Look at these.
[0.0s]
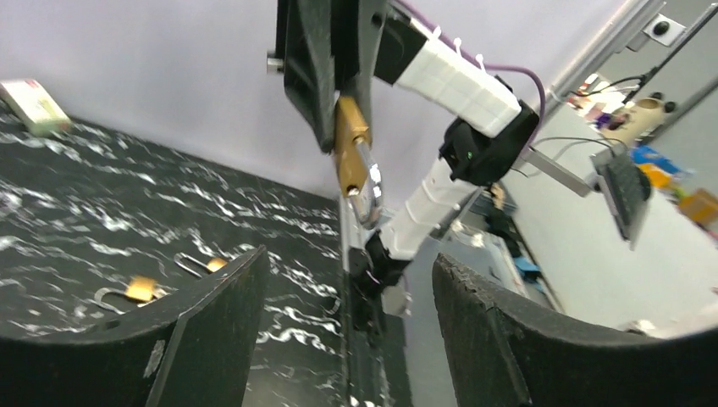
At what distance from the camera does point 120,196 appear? approximately 64.6 centimeters
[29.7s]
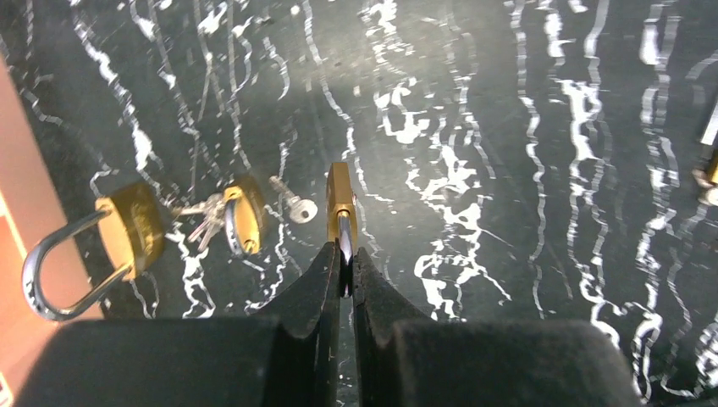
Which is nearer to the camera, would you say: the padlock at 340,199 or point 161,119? the padlock at 340,199
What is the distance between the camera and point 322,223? approximately 28.5 centimeters
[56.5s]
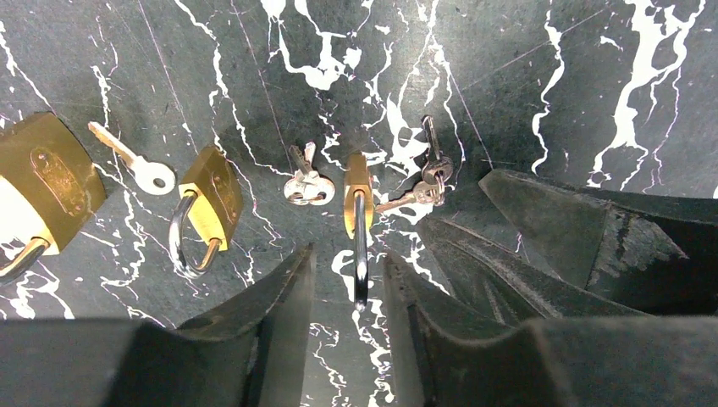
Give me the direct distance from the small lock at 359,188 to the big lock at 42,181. approximately 12.7 centimeters
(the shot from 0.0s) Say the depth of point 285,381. approximately 55.6 centimeters
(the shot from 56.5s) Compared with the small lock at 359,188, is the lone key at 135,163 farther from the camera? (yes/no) yes
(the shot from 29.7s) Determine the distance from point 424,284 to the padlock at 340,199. approximately 18.5 centimeters
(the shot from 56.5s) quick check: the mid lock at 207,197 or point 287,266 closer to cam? point 287,266
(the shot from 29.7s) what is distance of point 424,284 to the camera approximately 30.6 centimeters
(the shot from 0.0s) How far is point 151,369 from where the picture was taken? approximately 6.2 centimeters
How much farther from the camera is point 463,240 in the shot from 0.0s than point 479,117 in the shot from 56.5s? 91.2 centimeters
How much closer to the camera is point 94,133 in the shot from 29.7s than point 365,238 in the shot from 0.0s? 61.9 centimeters
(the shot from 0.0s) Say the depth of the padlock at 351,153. approximately 20.0 centimeters
